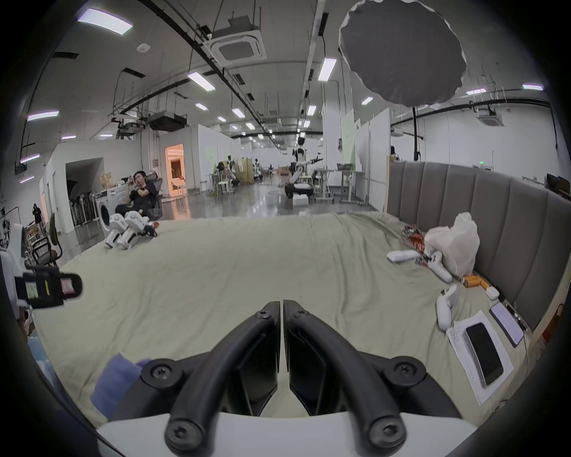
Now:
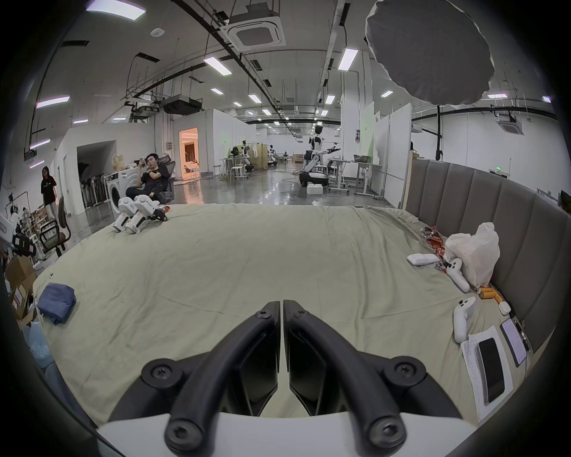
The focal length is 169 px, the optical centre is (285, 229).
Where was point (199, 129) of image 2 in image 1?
[184, 145]
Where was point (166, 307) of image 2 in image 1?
[160, 313]
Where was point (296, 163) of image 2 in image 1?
[282, 175]
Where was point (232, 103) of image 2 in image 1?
[216, 118]
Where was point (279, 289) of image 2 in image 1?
[265, 291]
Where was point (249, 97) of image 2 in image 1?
[233, 111]
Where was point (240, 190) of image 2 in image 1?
[227, 205]
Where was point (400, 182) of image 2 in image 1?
[383, 187]
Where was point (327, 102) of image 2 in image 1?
[309, 113]
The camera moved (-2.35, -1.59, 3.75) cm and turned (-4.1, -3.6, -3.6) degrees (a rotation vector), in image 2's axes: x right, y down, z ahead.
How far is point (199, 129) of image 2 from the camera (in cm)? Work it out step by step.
In image 1: (184, 145)
Lens distortion: too large to triangulate
Estimated depth ≈ 555.9 cm
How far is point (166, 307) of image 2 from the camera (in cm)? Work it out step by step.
In image 1: (160, 313)
Lens distortion: too large to triangulate
Estimated depth ≈ 29.2 cm
